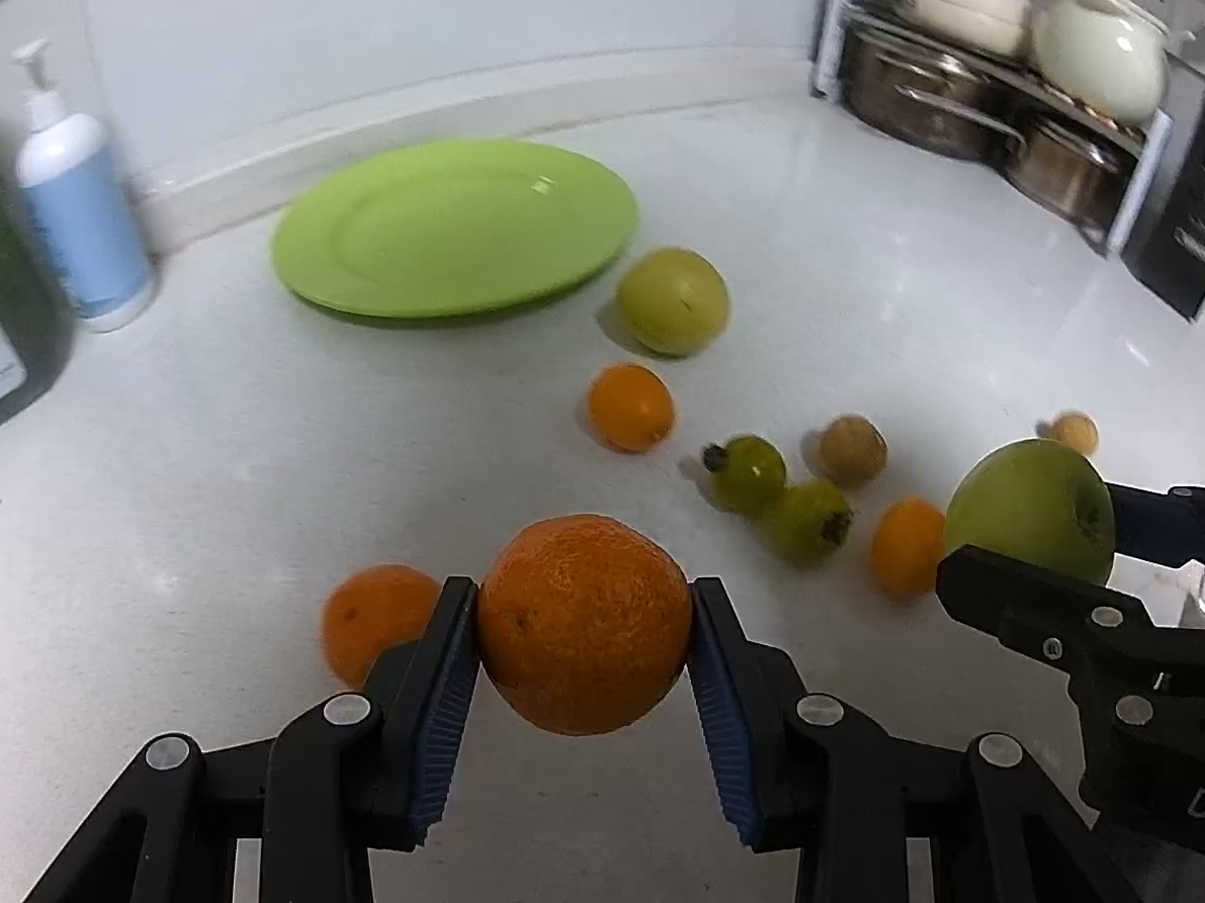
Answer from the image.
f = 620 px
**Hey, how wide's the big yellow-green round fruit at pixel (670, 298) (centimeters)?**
4.7

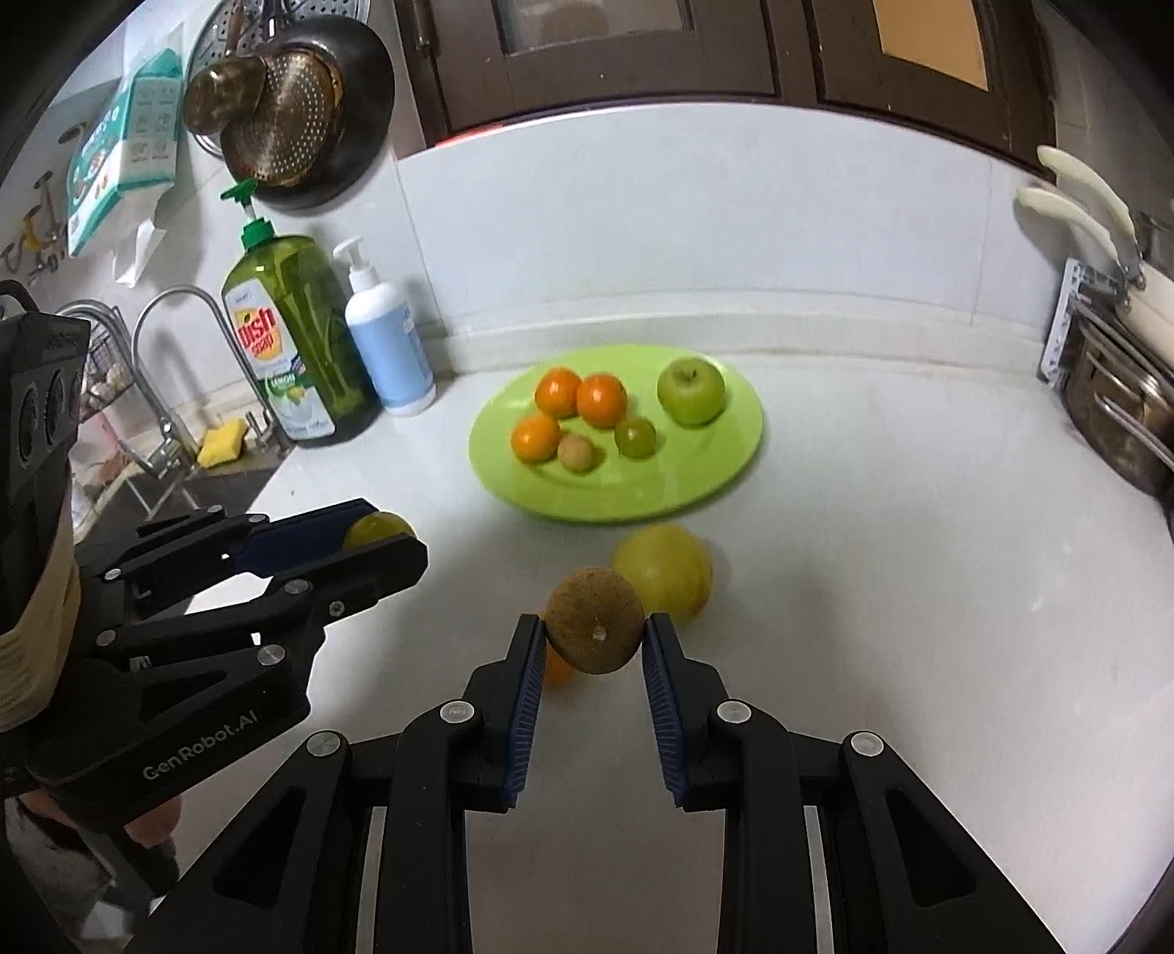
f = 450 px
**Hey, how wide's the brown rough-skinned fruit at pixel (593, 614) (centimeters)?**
2.7

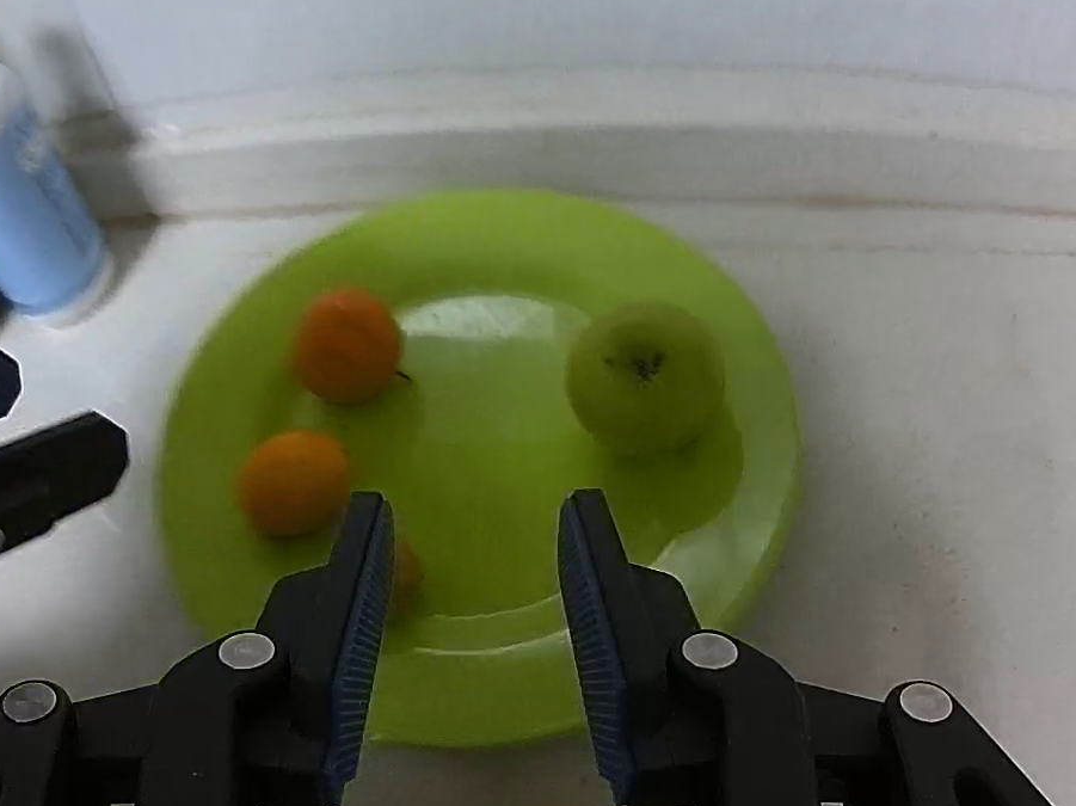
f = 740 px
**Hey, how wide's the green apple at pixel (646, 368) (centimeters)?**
4.8

